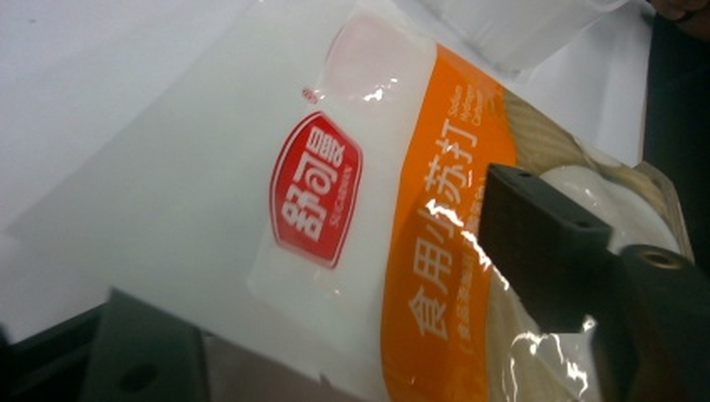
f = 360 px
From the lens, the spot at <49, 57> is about 10cm away.
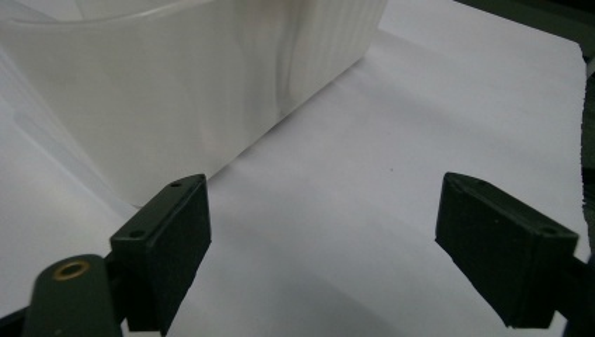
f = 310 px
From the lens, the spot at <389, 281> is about 14cm away.
